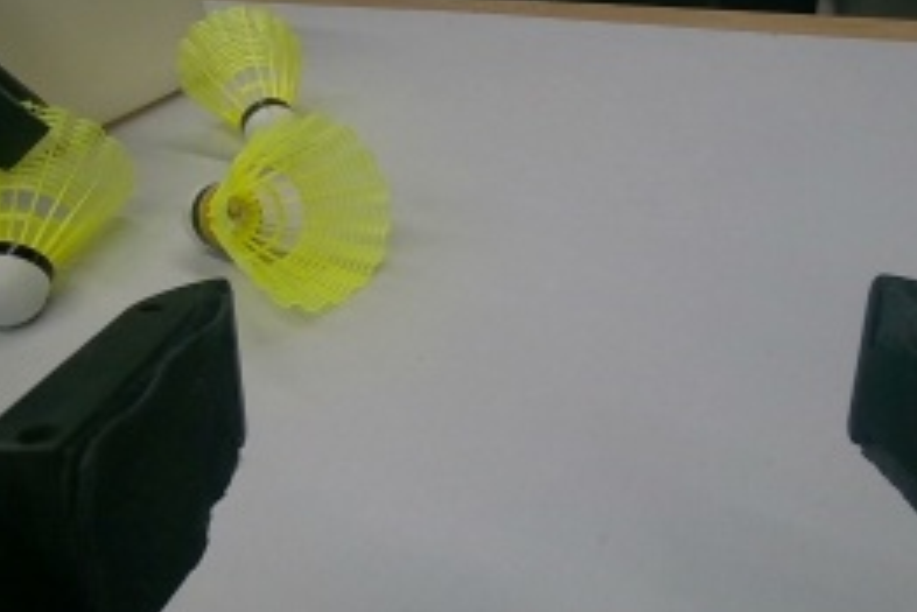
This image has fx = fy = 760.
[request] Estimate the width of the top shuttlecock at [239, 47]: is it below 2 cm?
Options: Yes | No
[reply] No
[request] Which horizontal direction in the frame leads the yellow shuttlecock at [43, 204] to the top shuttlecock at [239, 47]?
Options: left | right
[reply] right
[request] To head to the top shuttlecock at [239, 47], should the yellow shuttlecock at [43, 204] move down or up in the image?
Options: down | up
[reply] up
